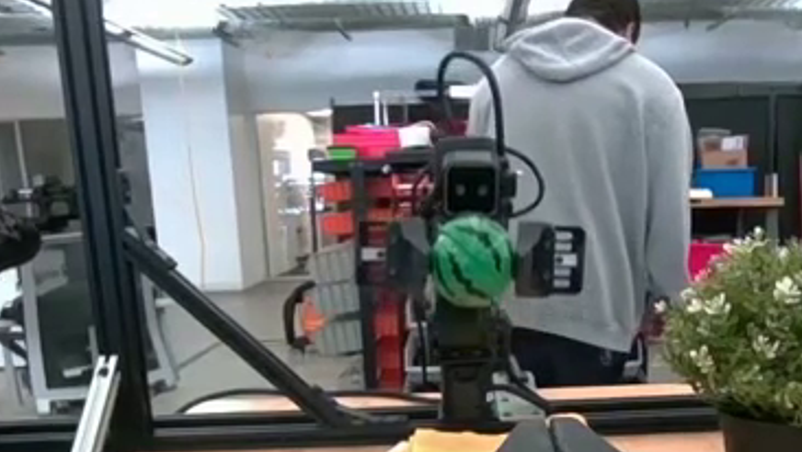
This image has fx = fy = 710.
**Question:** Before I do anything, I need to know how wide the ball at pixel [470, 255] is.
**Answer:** Around 5.5 cm, I'd say.

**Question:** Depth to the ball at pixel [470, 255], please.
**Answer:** Its depth is about 47.2 cm.

